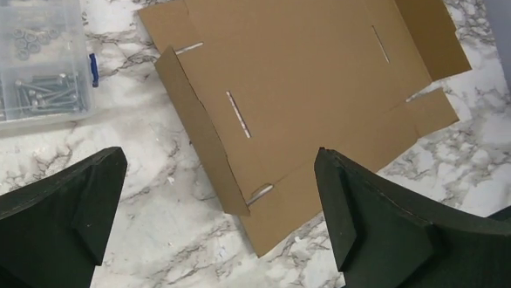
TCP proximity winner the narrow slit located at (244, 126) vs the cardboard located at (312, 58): The narrow slit.
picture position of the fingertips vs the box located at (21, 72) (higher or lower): Lower.
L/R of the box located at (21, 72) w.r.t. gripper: Left.
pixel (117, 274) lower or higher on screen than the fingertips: Lower.
